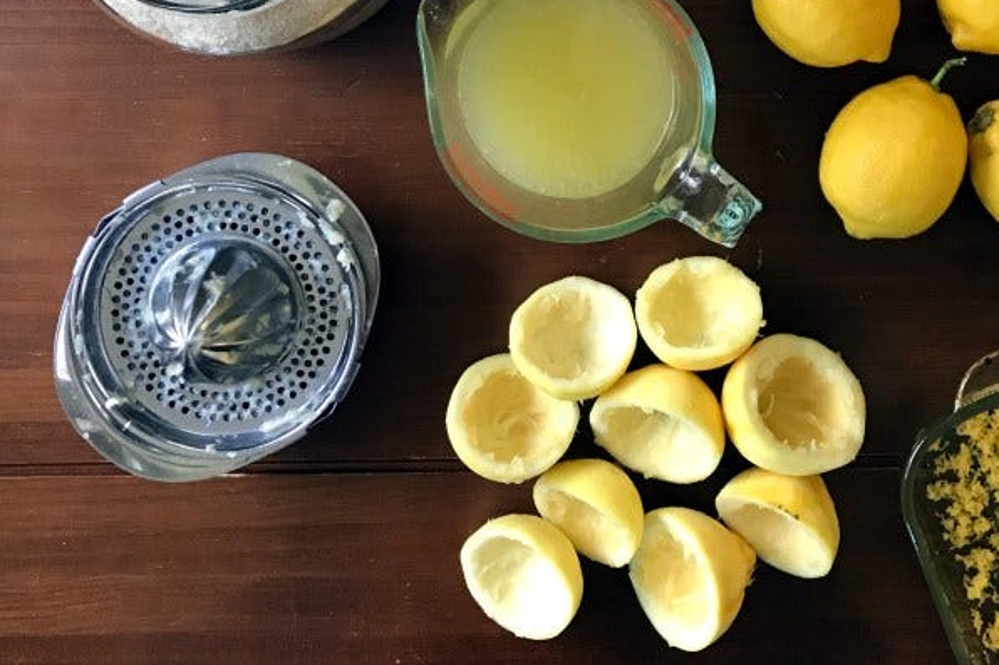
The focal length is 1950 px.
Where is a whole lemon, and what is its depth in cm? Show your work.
Position in the image: (894, 158)
Opposite edges: (854, 237), (949, 61)
Span in the image = sqrt((949 - 854)^2 + (237 - 61)^2) = 200 px
Actual span ≈ 8.4 cm
Depth = focal length * actual span / span in the image = 1950 * 8.4 / 200 = 81.9 cm
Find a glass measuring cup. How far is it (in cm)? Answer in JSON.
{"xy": [575, 101], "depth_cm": 80.6}
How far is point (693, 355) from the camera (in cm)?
81.2
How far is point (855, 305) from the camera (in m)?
0.859
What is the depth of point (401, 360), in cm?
85.6
